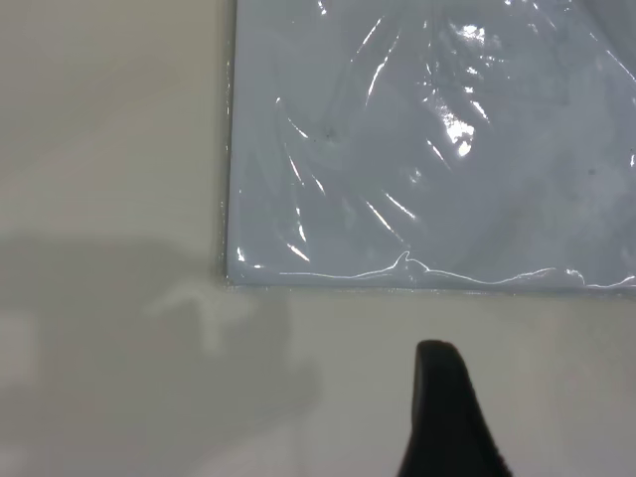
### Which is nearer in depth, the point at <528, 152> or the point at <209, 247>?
the point at <209, 247>

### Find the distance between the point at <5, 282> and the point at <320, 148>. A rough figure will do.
roughly 0.16 meters

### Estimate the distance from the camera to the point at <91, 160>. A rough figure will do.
roughly 0.29 meters

